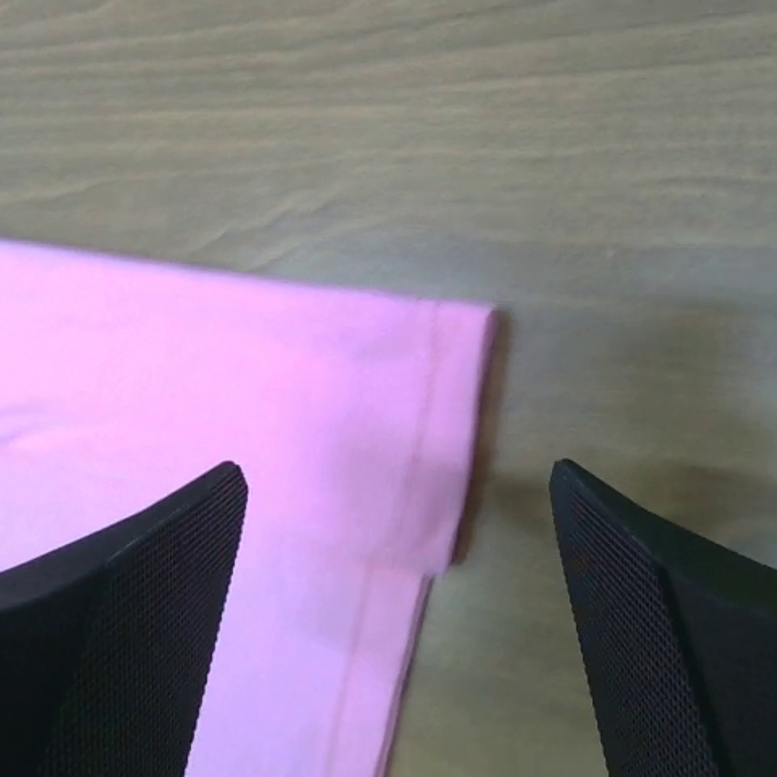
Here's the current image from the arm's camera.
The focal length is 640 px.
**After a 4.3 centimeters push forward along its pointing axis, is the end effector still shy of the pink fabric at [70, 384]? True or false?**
true

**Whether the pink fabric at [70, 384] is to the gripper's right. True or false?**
false

